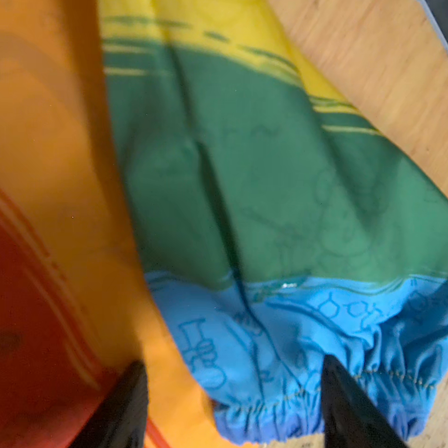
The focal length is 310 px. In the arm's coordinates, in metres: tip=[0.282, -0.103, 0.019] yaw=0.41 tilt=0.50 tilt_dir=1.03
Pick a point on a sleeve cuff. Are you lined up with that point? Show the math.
Sleeve cuff: at (400, 392)
Going straight down, the gripper lands at: (225, 374)
Offset right in the picture ≈ 0.066 m
Offset up in the picture ≈ -0.020 m
Picture right, in the arm's axes = (cos(yaw), sin(yaw)) = (cos(0.41), sin(0.41)) = (0.917, 0.399)
Picture up, in the arm's axes = (-sin(yaw), cos(yaw)) = (-0.399, 0.917)
Move = offset right · picture right + offset up · picture up = 0.066 · (0.917, 0.399) + (-0.020) · (-0.399, 0.917) = (0.069, 0.008) m
New position = tip + move = (0.282, -0.103) + (0.069, 0.008) = (0.351, -0.095) m
Length of the move = √(0.069² + 0.008²) = 0.069 m
Lined up (within 0.02 m)? 0.069 ≥ 0.02, so no
